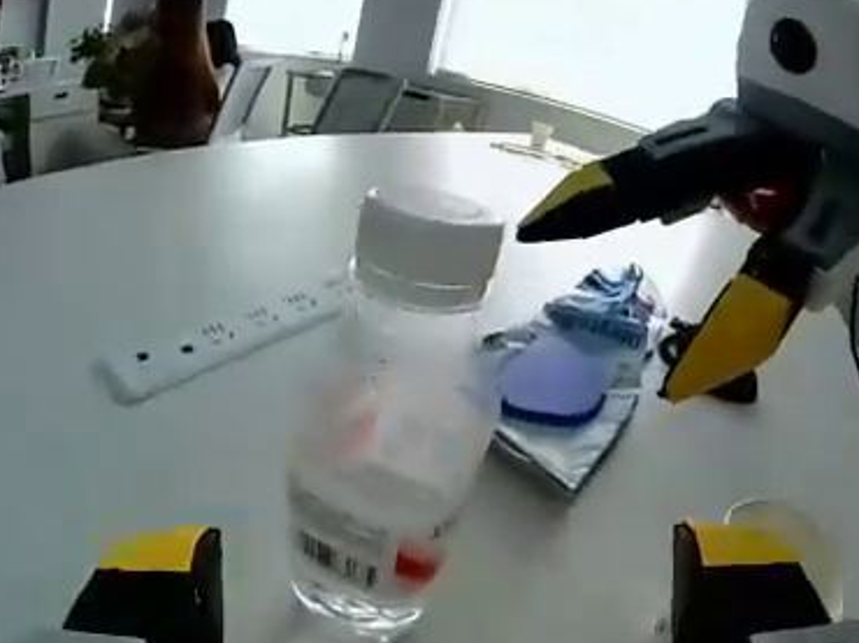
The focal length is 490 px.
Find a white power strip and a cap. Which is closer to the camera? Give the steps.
White power strip: at (138, 372), depth: about 27.8 cm
Cap: at (426, 240), depth: about 9.8 cm
Comparison: 9.8 < 27.8
Answer: cap
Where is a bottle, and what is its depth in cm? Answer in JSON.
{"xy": [395, 430], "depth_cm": 11.1}
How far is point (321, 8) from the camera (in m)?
2.980
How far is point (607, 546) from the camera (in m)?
0.242
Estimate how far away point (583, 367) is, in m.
0.379
